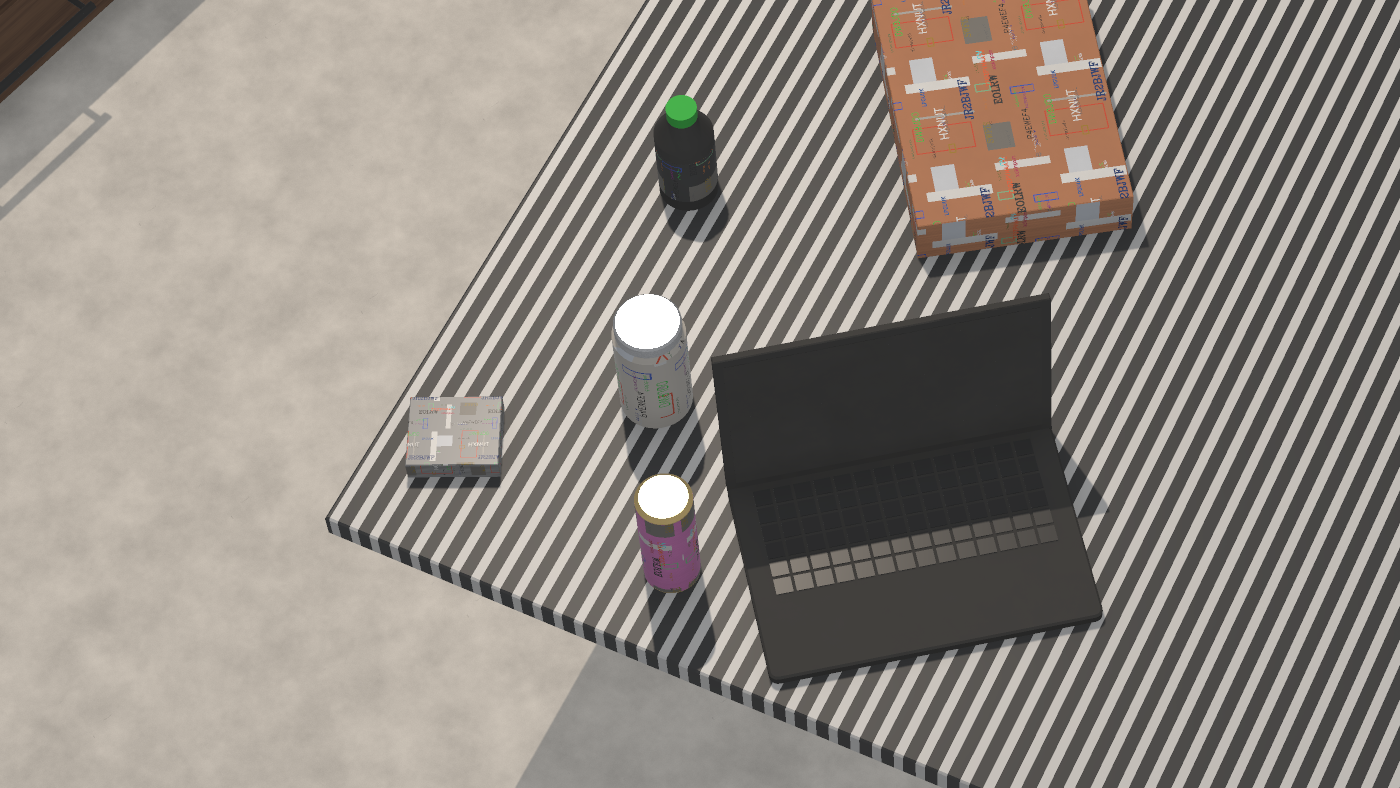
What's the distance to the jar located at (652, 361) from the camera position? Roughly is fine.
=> 3.5 m
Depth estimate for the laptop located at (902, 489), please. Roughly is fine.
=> 3.5 m
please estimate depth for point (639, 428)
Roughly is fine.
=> 3.6 m
